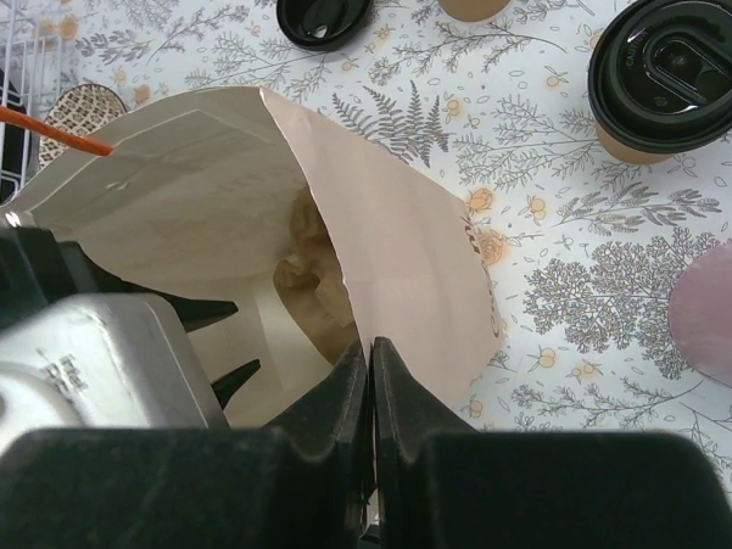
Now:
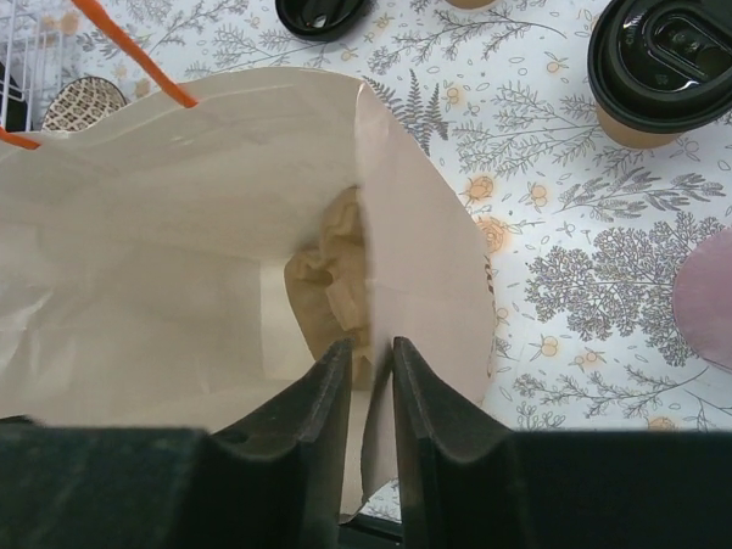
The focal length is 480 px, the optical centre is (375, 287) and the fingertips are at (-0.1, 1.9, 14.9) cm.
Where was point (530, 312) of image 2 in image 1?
[528, 324]
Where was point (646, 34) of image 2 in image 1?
[645, 56]
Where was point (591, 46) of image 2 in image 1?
[591, 64]
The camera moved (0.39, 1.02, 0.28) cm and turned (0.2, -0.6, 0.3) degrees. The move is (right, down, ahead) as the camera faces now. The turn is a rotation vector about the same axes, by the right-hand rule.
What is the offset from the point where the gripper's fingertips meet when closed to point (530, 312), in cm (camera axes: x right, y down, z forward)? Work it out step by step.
In image 1: (528, 324)
Lens distortion: small, but the parallax is too slight for a reliable depth
Depth by eye ~ 36.7 cm
Right of the camera = (x - centre x) * depth / focal length = (530 - 375) * 36.7 / 480 = 11.9 cm
Down from the camera = (y - centre y) * depth / focal length = (312 - 287) * 36.7 / 480 = 1.9 cm
From the fingertips = (right, down, depth) - fingertips = (11.9, 1.9, 36.7) - (-0.1, 1.9, 14.9) = (12.0, 0.0, 21.8) cm
Between the fingers? no
